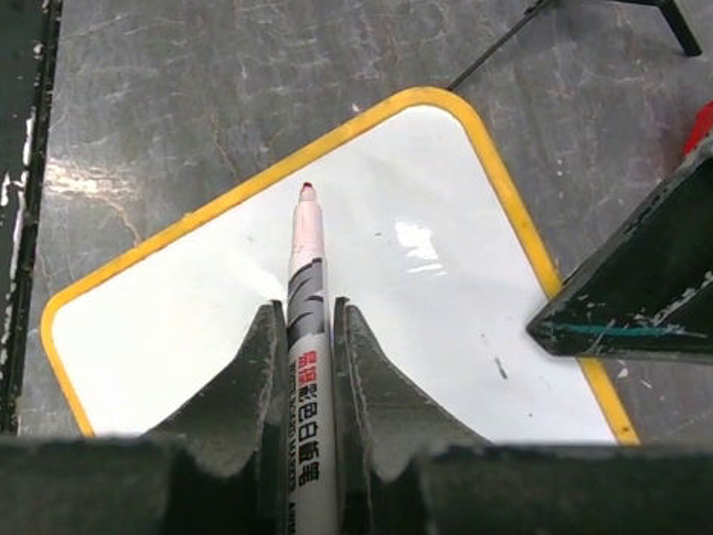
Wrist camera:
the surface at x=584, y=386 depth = 21.2 centimetres
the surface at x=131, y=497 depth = 3.3 centimetres
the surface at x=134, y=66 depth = 33.6 centimetres
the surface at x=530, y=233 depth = 21.7 centimetres
